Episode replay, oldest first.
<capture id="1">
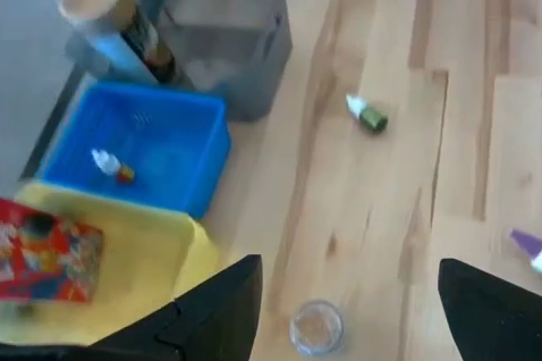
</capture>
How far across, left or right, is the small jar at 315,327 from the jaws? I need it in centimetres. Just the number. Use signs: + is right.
-1.2
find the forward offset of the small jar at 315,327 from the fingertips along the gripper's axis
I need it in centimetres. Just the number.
11.6
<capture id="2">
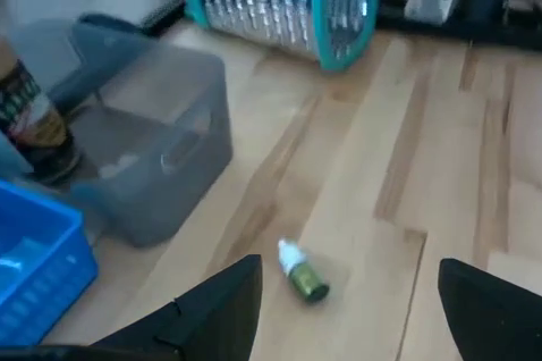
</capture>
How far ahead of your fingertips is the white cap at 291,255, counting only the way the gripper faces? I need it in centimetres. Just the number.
12.2
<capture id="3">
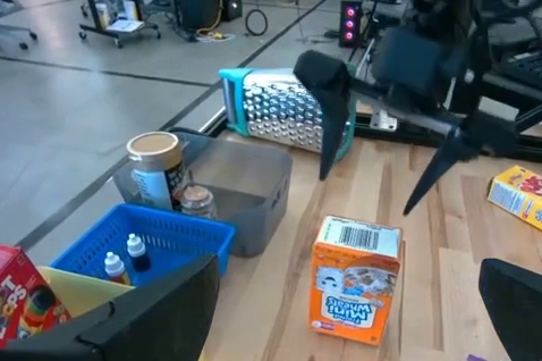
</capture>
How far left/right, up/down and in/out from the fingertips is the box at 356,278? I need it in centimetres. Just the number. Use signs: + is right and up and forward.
(2.1, -10.8, 17.7)
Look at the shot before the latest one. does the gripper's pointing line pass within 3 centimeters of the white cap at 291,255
No
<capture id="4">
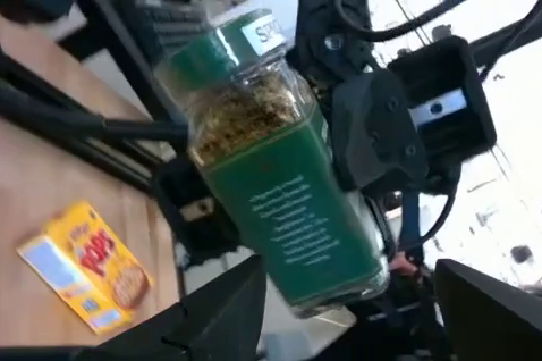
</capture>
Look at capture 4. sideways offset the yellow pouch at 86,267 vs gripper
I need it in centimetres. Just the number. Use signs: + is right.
-24.2
